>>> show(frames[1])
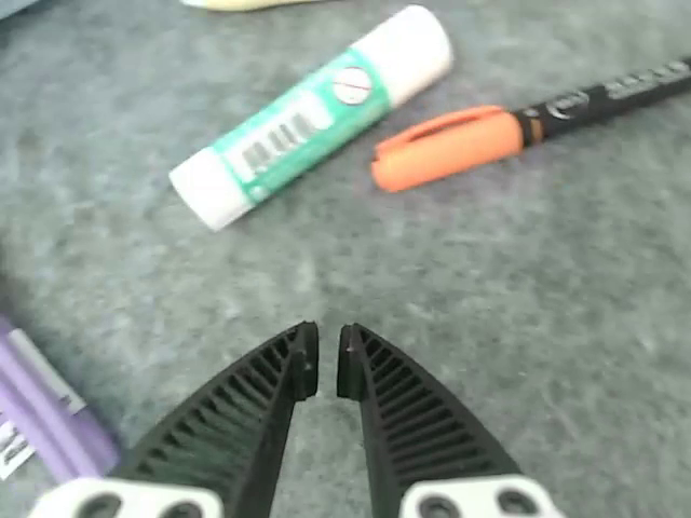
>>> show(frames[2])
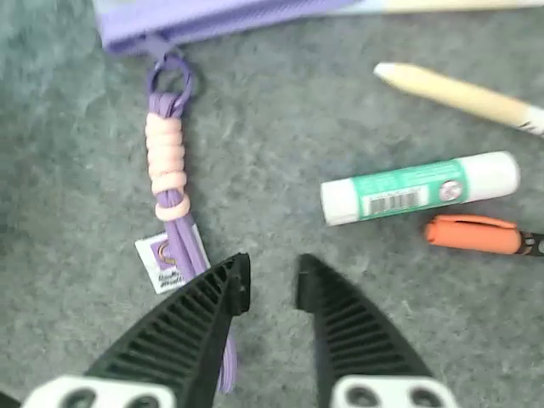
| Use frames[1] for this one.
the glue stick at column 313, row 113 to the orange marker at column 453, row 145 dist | 0.038 m |
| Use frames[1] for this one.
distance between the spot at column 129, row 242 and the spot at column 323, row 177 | 0.060 m |
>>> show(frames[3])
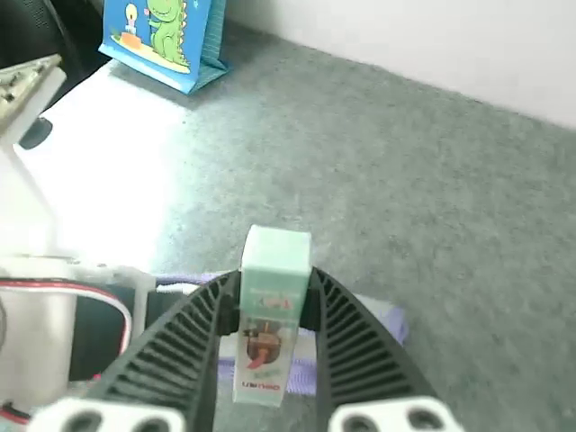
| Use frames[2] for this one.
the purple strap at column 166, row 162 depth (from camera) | 0.173 m |
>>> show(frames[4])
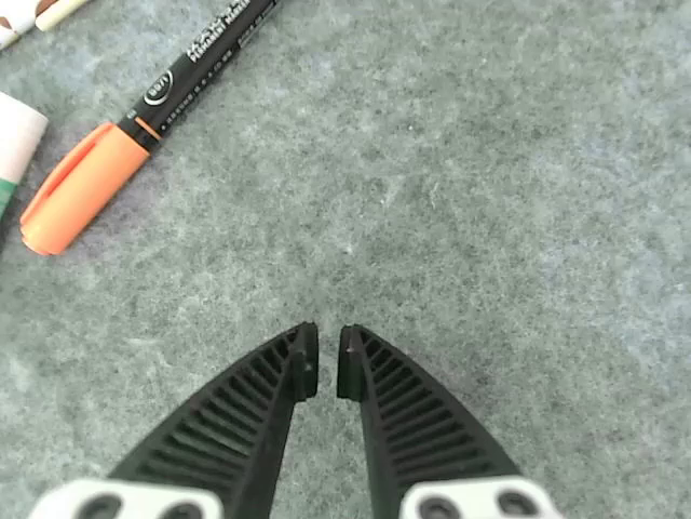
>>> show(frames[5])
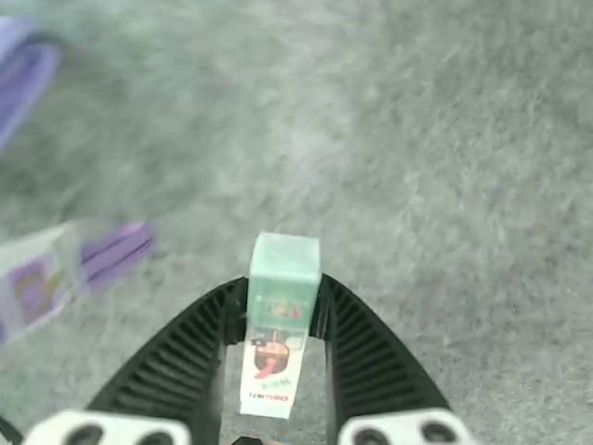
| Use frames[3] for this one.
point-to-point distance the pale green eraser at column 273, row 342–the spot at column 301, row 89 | 0.460 m |
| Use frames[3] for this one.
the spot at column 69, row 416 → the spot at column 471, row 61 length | 0.491 m |
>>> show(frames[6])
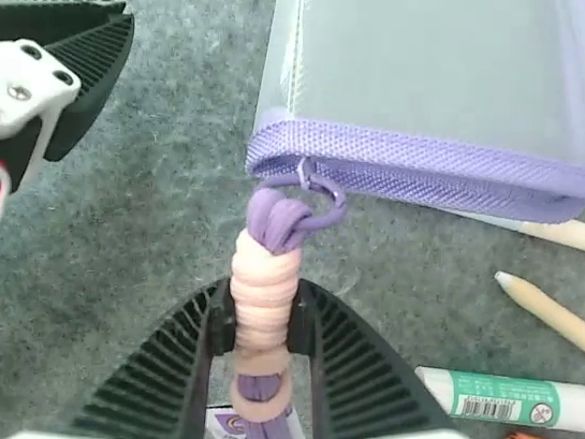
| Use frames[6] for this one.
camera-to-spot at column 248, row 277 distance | 0.122 m |
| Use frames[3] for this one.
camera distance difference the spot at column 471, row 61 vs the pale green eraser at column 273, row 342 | 0.318 m |
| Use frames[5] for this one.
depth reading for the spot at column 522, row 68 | 0.197 m |
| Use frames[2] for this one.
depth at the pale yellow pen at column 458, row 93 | 0.172 m |
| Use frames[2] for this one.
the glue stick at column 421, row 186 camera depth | 0.167 m |
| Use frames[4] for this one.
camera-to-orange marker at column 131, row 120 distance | 0.153 m |
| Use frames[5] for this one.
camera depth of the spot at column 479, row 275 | 0.239 m |
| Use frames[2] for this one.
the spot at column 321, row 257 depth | 0.192 m |
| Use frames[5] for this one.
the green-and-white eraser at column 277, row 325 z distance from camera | 0.125 m |
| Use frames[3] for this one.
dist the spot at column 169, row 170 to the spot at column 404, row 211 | 0.289 m |
